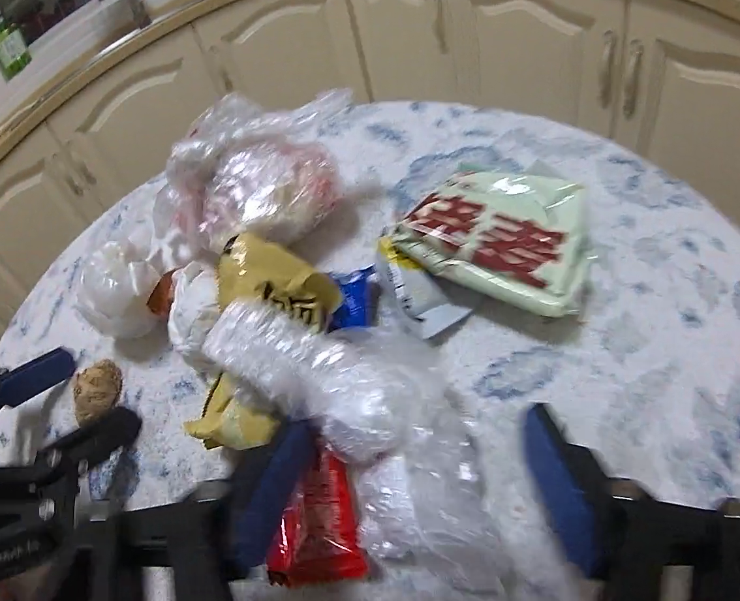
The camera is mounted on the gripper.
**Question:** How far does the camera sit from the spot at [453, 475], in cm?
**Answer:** Relative to the camera, the spot at [453, 475] sits at a depth of 10.1cm.

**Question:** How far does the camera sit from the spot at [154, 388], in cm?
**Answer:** Relative to the camera, the spot at [154, 388] sits at a depth of 15.7cm.

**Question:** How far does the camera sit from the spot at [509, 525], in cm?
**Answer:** Relative to the camera, the spot at [509, 525] sits at a depth of 9.8cm.

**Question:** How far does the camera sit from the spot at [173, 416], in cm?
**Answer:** Relative to the camera, the spot at [173, 416] sits at a depth of 14.6cm.

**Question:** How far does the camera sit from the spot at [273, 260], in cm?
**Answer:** Relative to the camera, the spot at [273, 260] sits at a depth of 12.7cm.

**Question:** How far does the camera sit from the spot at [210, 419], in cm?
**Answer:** Relative to the camera, the spot at [210, 419] sits at a depth of 11.8cm.

